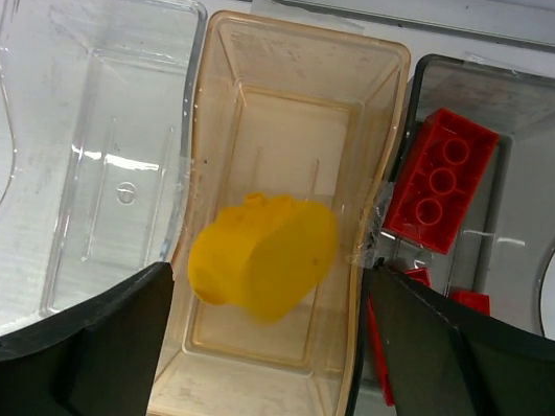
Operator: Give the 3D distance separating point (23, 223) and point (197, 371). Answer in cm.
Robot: 12.4
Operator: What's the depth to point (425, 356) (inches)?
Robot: 3.7
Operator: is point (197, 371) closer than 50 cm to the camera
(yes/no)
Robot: yes
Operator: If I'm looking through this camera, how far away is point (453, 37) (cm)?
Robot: 23.2
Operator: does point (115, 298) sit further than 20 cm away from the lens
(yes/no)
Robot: no
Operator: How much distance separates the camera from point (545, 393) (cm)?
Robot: 5.3
